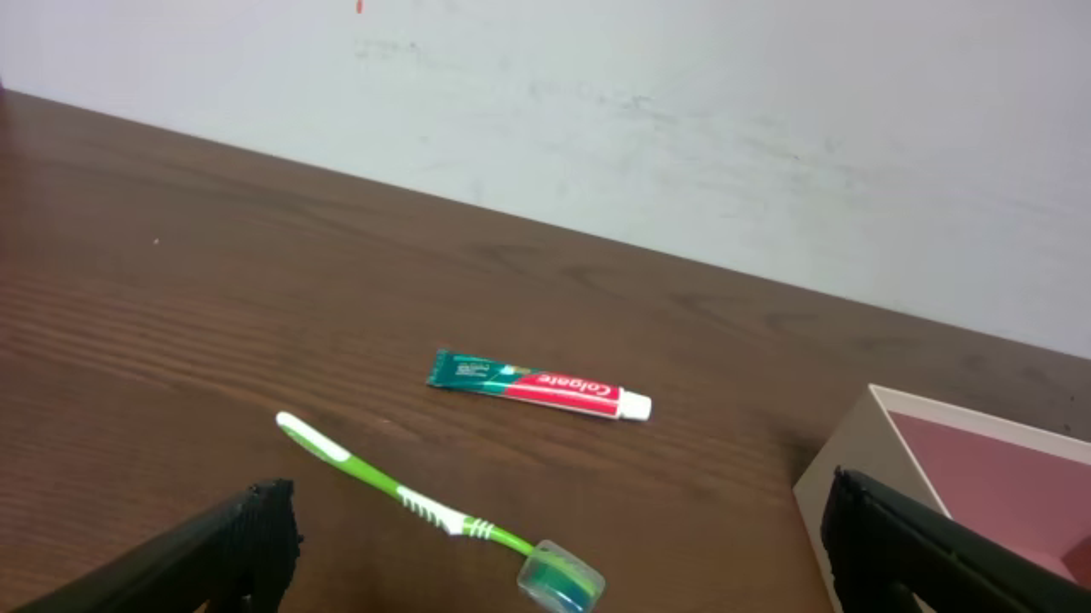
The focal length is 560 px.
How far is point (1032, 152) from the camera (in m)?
0.552
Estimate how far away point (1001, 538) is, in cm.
36.4
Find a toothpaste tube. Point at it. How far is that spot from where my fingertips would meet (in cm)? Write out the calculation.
Where the fingertips would meet: at (544, 503), depth ≈ 9.5 cm
Toothpaste tube: at (467, 373), depth ≈ 36.2 cm
Ahead = object depth − fingertip depth = 36.2 − 9.5 = 26.7 cm
Right of the fingertips ≈ -5.2 cm
Down from the fingertips ≈ 0.9 cm
Total distance = √(ahead² + right² + down²) = √(26.7² + (-5.2)² + 0.9²) = 27.2 cm
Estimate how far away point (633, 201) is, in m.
0.603
